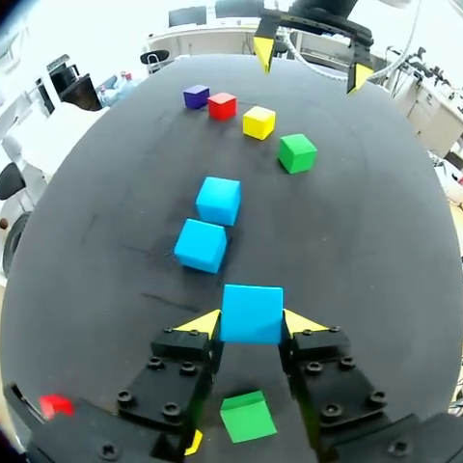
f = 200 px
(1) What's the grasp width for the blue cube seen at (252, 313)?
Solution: 1.2 inches
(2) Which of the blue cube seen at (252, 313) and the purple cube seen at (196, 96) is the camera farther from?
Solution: the purple cube
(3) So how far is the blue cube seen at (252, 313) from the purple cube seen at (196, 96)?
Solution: 12.2 inches
